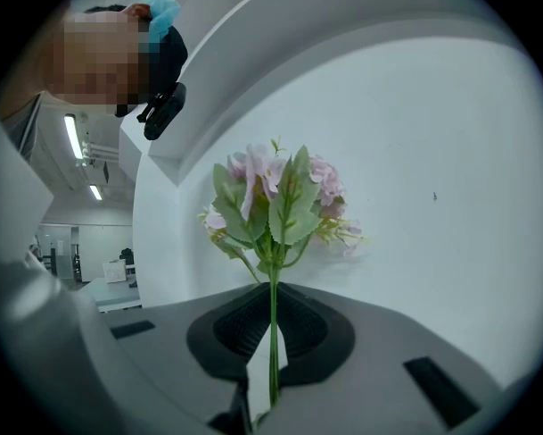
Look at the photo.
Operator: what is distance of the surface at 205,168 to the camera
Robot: The camera is 33.7 cm from the surface at 205,168.
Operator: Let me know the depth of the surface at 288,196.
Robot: Somewhere near 9.8 cm.
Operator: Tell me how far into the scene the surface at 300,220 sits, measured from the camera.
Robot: About 9.9 cm.
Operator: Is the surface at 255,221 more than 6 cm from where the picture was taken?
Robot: Yes
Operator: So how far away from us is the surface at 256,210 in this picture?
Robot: Approximately 10.2 cm.
